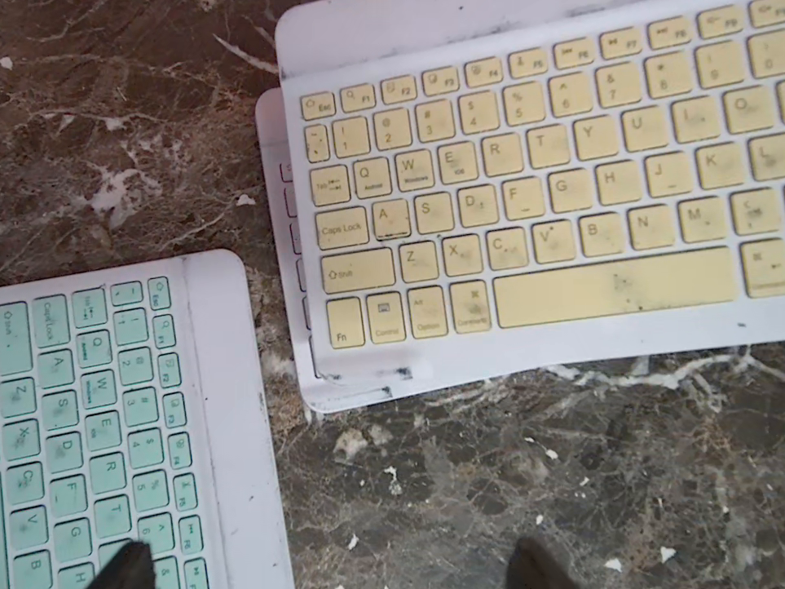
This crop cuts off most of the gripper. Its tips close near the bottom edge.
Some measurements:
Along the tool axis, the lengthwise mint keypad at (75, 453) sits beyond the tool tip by 0.12 m.
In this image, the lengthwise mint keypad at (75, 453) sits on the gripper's left.
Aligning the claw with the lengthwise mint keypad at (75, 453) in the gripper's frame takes 0.11 m left and 0.09 m down.
